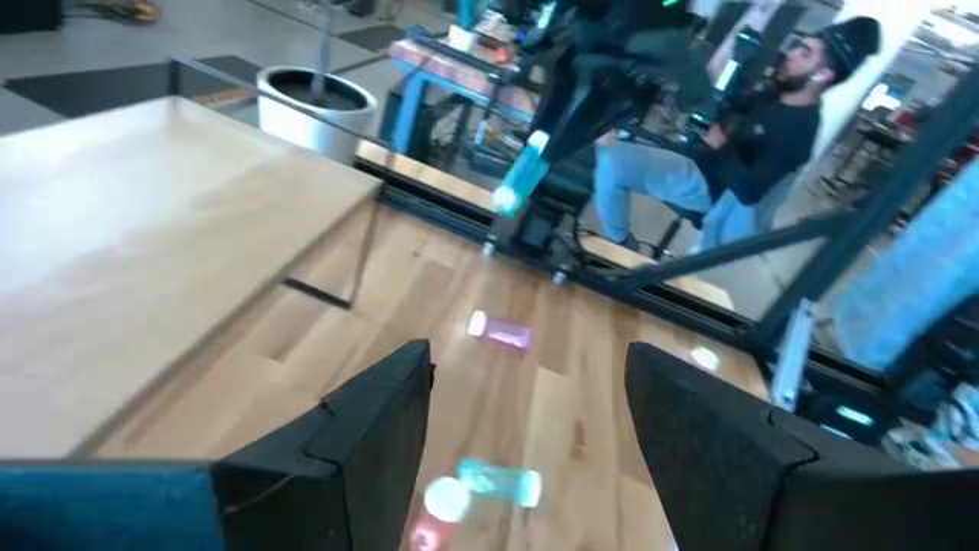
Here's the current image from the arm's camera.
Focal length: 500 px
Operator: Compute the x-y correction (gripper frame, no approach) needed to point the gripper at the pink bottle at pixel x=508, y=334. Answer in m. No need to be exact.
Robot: right by 0.01 m, then down by 0.19 m
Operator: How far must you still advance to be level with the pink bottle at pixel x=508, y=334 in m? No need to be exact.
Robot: about 0.40 m
